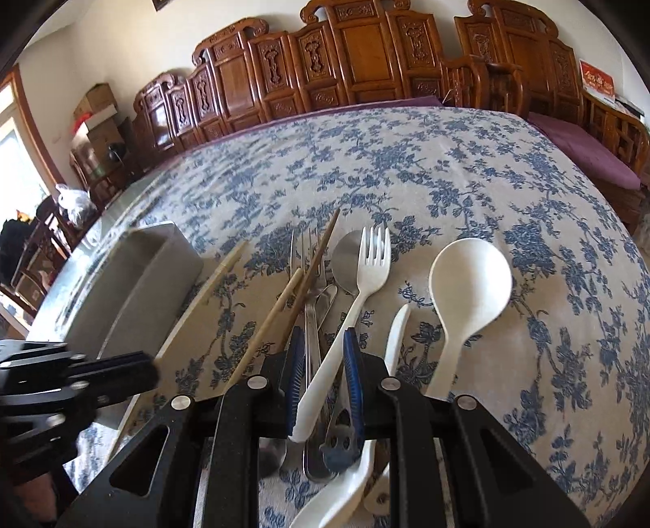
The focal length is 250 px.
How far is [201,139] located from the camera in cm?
127.4

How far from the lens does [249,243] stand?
24.6 cm

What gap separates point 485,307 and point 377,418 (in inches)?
4.25

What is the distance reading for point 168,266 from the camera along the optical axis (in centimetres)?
19.6

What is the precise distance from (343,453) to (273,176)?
34.0 cm

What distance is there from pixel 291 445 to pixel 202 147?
5.176 feet

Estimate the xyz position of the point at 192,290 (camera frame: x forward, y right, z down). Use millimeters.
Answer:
(224, -130, 16)

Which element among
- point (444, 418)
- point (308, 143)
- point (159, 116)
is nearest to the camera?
point (444, 418)

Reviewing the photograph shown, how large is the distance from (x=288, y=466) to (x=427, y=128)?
472 mm

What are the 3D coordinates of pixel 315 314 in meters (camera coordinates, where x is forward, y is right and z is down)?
(0.172, -0.005, 0.028)

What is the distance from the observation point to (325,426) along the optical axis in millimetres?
120

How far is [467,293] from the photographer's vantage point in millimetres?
141

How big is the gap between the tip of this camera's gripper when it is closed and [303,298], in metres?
0.057

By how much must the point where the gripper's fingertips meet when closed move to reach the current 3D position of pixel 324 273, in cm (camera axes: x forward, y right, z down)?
(6.6, 0.0, -3.7)

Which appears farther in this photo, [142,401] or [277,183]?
[277,183]

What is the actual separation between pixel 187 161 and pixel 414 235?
26.92 inches

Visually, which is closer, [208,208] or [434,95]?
[208,208]

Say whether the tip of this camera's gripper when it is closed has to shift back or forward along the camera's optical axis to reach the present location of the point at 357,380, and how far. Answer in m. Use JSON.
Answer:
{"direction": "back", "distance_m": 0.046}

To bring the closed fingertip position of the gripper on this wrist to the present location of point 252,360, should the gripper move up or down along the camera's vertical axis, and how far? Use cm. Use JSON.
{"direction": "down", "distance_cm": 2.2}

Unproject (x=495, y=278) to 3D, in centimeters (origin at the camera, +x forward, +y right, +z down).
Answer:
(13.1, 10.9, 0.3)

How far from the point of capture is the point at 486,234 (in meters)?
0.177

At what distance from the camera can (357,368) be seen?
9.0cm

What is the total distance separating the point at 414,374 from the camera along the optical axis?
129 mm

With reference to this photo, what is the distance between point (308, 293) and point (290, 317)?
0.078ft

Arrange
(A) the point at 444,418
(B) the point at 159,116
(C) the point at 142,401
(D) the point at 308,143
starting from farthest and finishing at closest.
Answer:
(B) the point at 159,116
(D) the point at 308,143
(C) the point at 142,401
(A) the point at 444,418

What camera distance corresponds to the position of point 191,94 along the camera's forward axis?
108.4 cm

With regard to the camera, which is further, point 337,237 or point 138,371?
point 337,237
